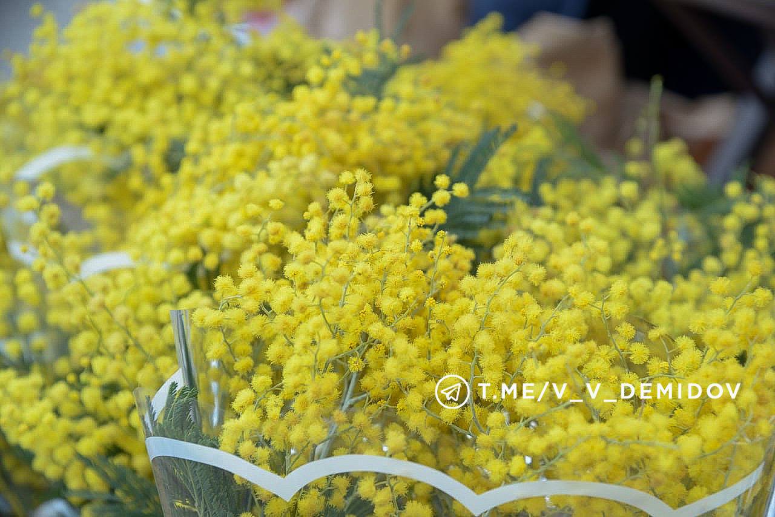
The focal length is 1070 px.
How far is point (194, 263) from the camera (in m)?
0.697
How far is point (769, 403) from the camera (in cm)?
53.8
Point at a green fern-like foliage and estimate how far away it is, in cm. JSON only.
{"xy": [478, 198], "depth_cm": 69.2}
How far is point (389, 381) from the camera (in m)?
0.552
